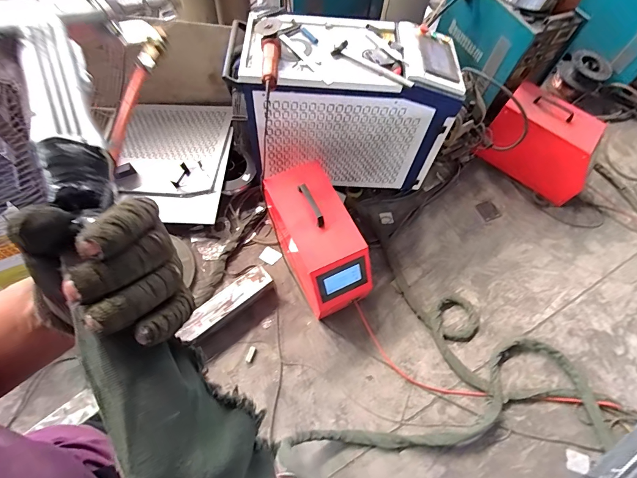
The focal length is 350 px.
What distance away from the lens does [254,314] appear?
1578mm

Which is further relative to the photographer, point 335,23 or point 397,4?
point 397,4

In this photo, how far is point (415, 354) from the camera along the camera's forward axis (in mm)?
1526

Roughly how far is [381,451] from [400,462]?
0.247ft

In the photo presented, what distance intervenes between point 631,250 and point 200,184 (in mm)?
2206

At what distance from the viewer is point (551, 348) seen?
1549 millimetres

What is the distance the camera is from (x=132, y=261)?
0.225m

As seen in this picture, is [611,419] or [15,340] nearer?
[15,340]

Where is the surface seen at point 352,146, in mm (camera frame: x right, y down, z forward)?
(151, -413, 1573)

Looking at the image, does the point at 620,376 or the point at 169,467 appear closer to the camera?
the point at 169,467

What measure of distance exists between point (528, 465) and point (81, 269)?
1.713 m

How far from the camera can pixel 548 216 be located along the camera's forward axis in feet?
6.188

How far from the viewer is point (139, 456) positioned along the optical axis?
0.213 metres

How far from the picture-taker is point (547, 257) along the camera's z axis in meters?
1.774

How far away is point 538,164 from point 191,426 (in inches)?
78.61

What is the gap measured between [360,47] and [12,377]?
1.418m

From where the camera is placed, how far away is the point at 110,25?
321 mm

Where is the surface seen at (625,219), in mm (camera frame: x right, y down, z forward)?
(1657, -104, 1908)

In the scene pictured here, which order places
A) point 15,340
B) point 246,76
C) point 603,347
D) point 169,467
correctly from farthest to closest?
point 603,347 → point 246,76 → point 15,340 → point 169,467

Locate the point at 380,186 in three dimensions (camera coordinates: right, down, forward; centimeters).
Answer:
(31.9, -27.2, 181.8)

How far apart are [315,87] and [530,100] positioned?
1162 mm

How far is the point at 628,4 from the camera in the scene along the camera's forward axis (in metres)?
2.017

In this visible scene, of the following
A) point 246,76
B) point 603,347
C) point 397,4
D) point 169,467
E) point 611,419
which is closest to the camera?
point 169,467
